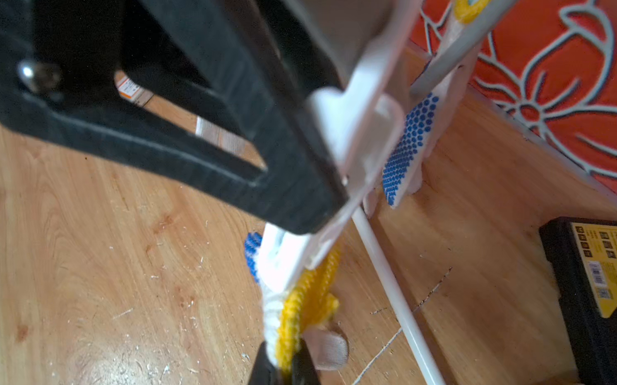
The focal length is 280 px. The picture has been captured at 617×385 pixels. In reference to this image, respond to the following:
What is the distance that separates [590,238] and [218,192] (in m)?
0.357

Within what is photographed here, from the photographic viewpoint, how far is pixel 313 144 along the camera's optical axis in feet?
0.174

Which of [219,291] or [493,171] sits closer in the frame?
[219,291]

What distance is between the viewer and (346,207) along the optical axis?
0.074 metres

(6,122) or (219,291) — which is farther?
(219,291)

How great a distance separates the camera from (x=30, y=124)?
54 millimetres

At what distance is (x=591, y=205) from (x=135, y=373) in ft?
1.615

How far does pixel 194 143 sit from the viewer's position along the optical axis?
0.058 metres

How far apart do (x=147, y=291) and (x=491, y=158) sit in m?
0.417

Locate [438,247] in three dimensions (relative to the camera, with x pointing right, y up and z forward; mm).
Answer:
(134, -53, 303)

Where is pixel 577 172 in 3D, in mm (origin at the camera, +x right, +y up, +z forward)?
(304, 21, 349)

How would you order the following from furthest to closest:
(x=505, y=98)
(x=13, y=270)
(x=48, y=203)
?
1. (x=505, y=98)
2. (x=48, y=203)
3. (x=13, y=270)

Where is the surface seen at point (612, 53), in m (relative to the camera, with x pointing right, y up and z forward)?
(0.293, 0.125, 0.301)

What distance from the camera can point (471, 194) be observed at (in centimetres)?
33.1

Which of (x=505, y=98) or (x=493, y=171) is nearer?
(x=493, y=171)

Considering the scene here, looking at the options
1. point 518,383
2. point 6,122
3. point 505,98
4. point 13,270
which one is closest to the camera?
point 6,122

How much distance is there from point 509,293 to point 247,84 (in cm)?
32.7

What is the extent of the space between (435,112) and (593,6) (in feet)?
0.786

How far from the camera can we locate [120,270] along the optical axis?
28.8 cm

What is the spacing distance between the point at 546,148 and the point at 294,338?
40.9 cm

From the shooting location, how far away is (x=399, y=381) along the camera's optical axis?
0.249 m

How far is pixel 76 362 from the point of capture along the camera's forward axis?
0.815 feet

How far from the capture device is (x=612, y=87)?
1.026 ft
